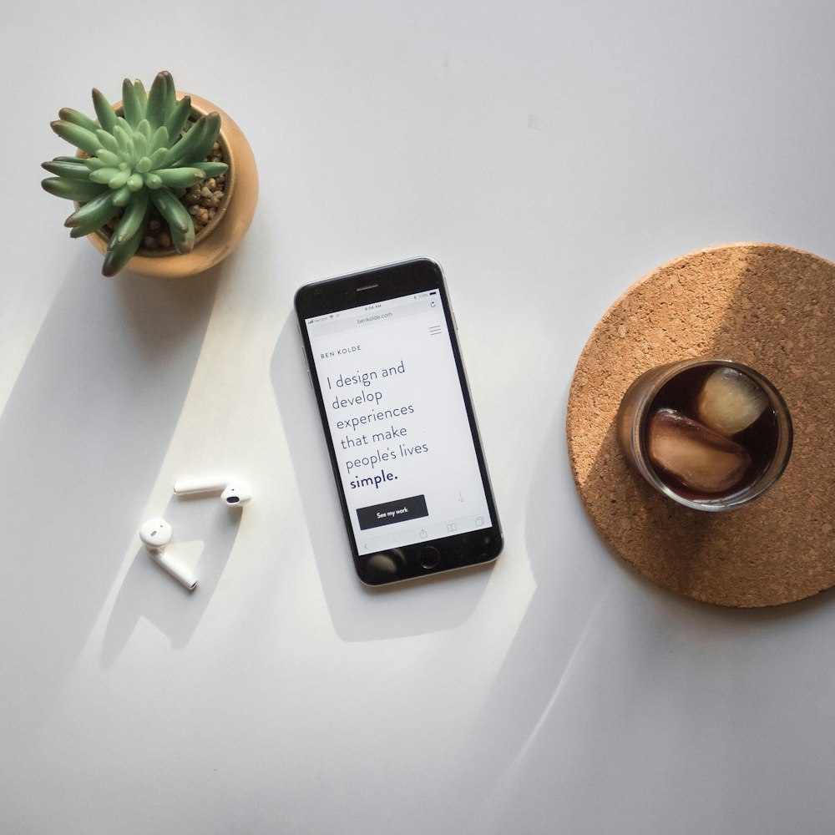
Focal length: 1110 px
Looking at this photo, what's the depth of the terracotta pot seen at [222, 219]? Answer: The camera sees the terracotta pot seen at [222, 219] at a depth of 514 millimeters.
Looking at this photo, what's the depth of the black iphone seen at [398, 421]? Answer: The camera sees the black iphone seen at [398, 421] at a depth of 567 millimeters.
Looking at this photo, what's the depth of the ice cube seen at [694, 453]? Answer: The camera sees the ice cube seen at [694, 453] at a depth of 511 millimeters.
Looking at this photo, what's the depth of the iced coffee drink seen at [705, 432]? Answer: The camera sees the iced coffee drink seen at [705, 432] at a depth of 510 millimeters.
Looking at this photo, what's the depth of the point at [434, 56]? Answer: The camera sees the point at [434, 56] at a depth of 561 millimeters.
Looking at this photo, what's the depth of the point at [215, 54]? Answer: The camera sees the point at [215, 54] at a depth of 563 millimeters.
